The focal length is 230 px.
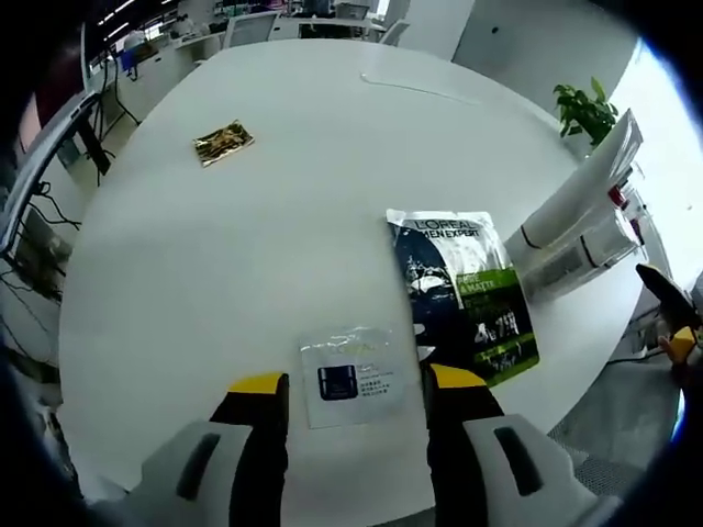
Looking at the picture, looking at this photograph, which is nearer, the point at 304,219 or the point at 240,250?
the point at 240,250

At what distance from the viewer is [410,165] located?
0.230m

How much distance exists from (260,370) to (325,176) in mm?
170

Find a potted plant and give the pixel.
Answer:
(584, 110)

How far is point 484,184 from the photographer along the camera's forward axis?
0.242 m

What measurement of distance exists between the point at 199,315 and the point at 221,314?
1.8 cm

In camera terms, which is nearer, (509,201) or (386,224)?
(386,224)

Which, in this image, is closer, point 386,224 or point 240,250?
point 240,250

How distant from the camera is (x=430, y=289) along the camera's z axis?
0.536ft

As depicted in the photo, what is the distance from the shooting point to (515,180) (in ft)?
0.878

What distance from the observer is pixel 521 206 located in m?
0.240

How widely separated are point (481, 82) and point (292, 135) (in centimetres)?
85.5

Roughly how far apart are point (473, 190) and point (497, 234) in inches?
2.44

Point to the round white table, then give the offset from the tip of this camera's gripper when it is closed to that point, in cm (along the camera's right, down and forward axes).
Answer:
(275, 232), offset (-6.0, -7.4, 4.7)

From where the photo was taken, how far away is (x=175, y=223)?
0.527 feet

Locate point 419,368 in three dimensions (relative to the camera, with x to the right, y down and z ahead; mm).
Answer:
(42, 71, 141)

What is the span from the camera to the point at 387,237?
0.183 metres

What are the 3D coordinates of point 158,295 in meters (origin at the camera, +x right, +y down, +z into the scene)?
(-0.155, 0.025, 0.132)

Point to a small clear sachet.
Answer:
(352, 377)

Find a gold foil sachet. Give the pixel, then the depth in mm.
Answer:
(223, 141), 211 mm

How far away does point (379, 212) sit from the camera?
0.193m
